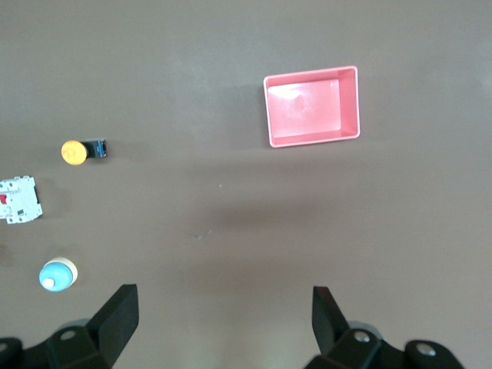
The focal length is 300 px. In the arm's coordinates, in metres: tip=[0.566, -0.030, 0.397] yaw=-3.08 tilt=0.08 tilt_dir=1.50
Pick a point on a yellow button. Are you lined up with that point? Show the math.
Yellow button: pixel (74, 151)
Where the gripper would land: (242, 175)
Error right in the image ≈ -0.256 m
Error up in the image ≈ 0.057 m
Image right, in the arm's axes = (cos(yaw), sin(yaw)) = (cos(-3.08), sin(-3.08)) = (-0.998, -0.062)
Image up, in the arm's axes = (-sin(yaw), cos(yaw)) = (0.062, -0.998)
Move = error right × image right + error up × image up = -0.256 × (-0.998, -0.062) + 0.057 × (0.062, -0.998) = (0.259, -0.041) m
Goal = tip + move = (0.566, -0.030) + (0.259, -0.041) = (0.825, -0.071) m
Distance to move = √(0.259² + (-0.041)²) = 0.262 m
Lined up (within 0.02 m)? 0.262 ≥ 0.02, so no
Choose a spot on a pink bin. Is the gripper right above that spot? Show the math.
Pink bin: pixel (311, 105)
Where the gripper would land: (242, 175)
Error right in the image ≈ 0.126 m
Error up in the image ≈ 0.124 m
Image right, in the arm's axes = (cos(yaw), sin(yaw)) = (cos(-3.08), sin(-3.08)) = (-0.998, -0.062)
Image up, in the arm's axes = (-sin(yaw), cos(yaw)) = (0.062, -0.998)
Move = error right × image right + error up × image up = 0.126 × (-0.998, -0.062) + 0.124 × (0.062, -0.998) = (-0.118, -0.132) m
Goal = tip + move = (0.566, -0.030) + (-0.118, -0.132) = (0.448, -0.162) m
Distance to move = √((-0.118)² + (-0.132)²) = 0.177 m
Lined up (within 0.02 m)? 0.177 ≥ 0.02, so no
